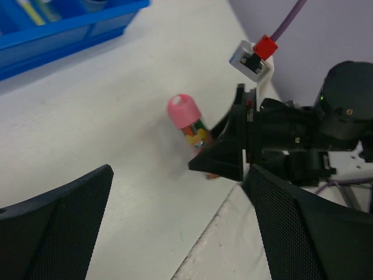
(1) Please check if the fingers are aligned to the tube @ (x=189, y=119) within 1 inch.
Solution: No.
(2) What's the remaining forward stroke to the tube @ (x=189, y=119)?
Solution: 15.6 centimeters.
